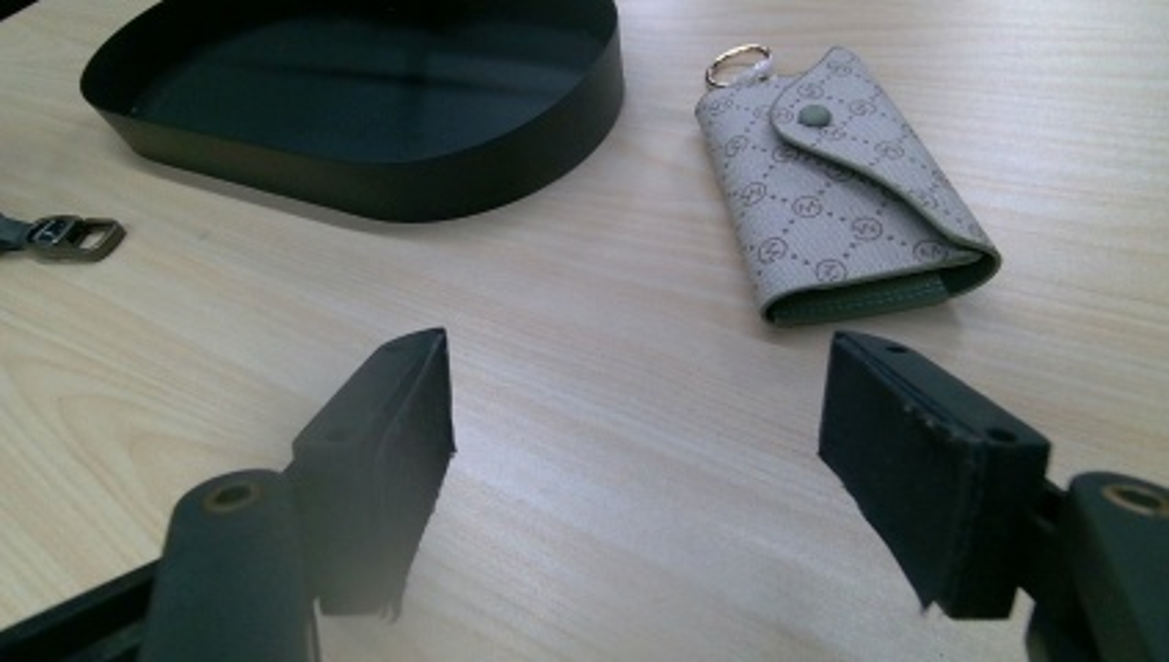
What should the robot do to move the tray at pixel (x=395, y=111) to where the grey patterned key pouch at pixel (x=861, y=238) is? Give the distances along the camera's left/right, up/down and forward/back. 17.0 centimeters to the right; 7.8 centimeters down; 11.5 centimeters back.
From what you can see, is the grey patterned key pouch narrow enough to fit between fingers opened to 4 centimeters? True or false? False.
